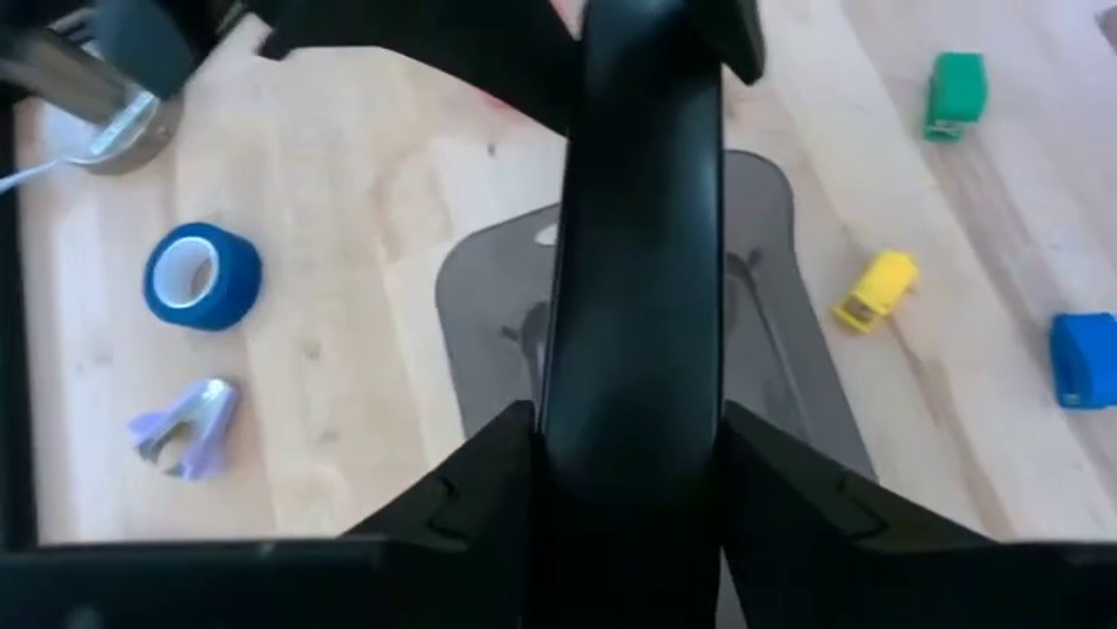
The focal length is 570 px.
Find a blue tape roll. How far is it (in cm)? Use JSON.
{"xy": [206, 306], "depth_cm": 31.7}
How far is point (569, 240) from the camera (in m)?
0.103
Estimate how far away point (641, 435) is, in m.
0.090
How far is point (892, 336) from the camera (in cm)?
25.7
